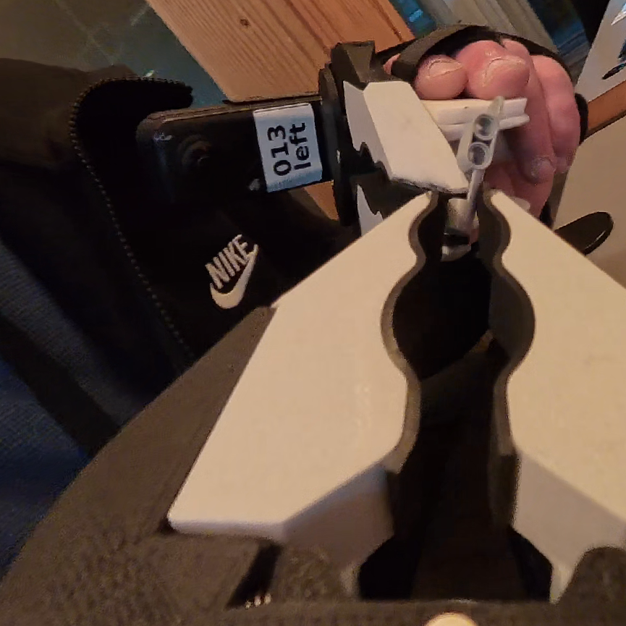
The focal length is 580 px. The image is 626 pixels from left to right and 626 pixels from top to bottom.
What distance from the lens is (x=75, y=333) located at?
0.32 metres

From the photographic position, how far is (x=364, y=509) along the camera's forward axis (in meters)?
0.07

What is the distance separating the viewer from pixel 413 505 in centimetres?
31.6

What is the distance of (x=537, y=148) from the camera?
0.23m

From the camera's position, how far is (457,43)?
0.20 m

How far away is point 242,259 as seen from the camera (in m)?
0.37
